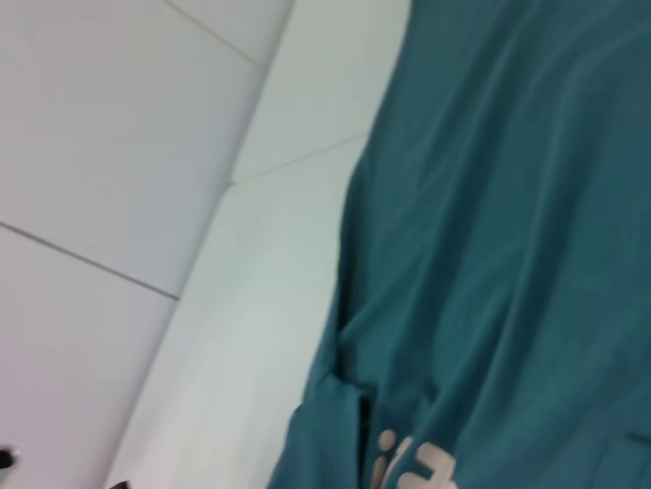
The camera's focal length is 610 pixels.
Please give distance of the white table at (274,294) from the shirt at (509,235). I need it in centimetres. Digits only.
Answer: 30.9
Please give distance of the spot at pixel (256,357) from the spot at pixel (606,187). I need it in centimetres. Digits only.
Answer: 38.1
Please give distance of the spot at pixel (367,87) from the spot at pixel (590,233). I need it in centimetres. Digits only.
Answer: 38.4
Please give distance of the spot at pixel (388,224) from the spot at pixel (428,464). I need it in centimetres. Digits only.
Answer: 20.7
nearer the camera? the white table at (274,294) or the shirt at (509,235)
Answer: shirt
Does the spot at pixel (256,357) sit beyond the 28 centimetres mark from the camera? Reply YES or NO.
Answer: YES
